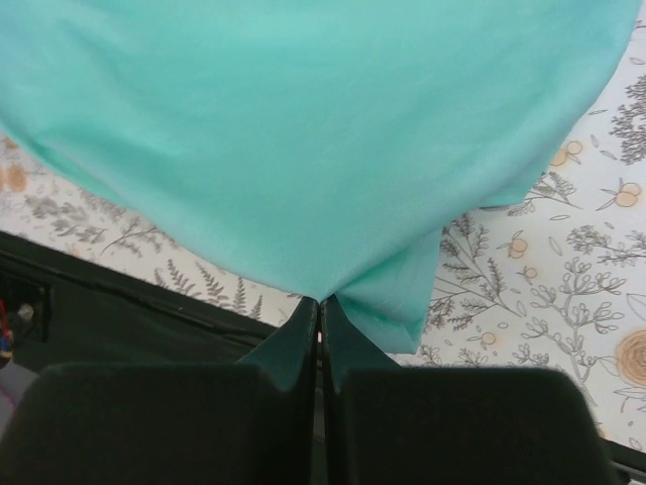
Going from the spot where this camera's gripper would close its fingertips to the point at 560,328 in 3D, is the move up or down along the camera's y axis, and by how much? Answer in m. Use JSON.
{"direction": "down", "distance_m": 0.036}

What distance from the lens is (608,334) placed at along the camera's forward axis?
0.837 feet

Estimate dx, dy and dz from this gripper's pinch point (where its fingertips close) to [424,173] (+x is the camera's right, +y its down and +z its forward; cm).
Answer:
(5.8, -6.0, 7.3)

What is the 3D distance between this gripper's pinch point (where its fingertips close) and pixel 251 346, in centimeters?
21.9

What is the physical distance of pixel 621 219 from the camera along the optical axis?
242 millimetres

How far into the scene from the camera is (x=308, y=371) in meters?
0.075

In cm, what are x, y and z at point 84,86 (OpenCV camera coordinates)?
(-17.3, -11.6, 28.3)

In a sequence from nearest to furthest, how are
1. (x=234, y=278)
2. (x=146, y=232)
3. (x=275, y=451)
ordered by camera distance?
(x=275, y=451) < (x=234, y=278) < (x=146, y=232)

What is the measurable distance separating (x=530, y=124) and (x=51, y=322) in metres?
0.487

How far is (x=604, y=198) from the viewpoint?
0.797 feet

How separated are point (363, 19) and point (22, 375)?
0.525 meters

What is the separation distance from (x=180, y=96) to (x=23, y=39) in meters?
0.131

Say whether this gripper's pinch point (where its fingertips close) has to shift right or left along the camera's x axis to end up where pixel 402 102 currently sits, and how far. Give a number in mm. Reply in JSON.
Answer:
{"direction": "right", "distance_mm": 49}

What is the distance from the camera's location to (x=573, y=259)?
0.833 feet

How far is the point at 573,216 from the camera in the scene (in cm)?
25.0

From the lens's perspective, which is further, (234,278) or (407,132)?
(234,278)

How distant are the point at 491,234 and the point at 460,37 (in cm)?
12.5

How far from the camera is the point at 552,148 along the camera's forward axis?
232 millimetres

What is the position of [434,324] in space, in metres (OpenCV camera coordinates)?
(0.082, 0.057, 0.291)

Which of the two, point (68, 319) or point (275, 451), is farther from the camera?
point (68, 319)

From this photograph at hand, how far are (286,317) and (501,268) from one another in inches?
6.68

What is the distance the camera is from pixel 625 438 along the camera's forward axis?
0.860 ft

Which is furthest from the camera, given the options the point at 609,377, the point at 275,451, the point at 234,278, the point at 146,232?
the point at 146,232

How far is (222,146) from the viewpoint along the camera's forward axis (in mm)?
263

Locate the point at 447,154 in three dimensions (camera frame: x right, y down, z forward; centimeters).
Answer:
(7.0, -5.2, 22.3)

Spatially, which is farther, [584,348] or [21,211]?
[21,211]

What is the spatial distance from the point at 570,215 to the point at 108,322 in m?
0.418
